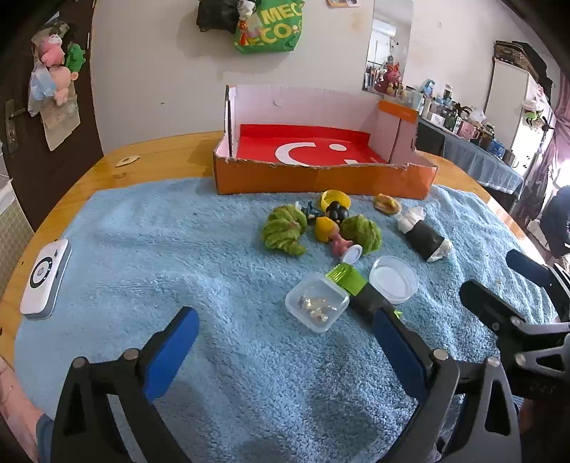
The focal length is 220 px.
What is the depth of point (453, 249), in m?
0.19
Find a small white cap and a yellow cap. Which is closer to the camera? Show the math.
Small white cap: at (352, 255), depth ~ 16.8 cm
Yellow cap: at (334, 196), depth ~ 22.1 cm
Depths: 16.8 < 22.1
Closer: small white cap
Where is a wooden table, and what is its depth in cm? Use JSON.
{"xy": [160, 153], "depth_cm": 32.7}
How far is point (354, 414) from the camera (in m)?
0.09
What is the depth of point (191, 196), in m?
0.22
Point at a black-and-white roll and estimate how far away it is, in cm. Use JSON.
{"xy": [424, 237], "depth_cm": 18.3}
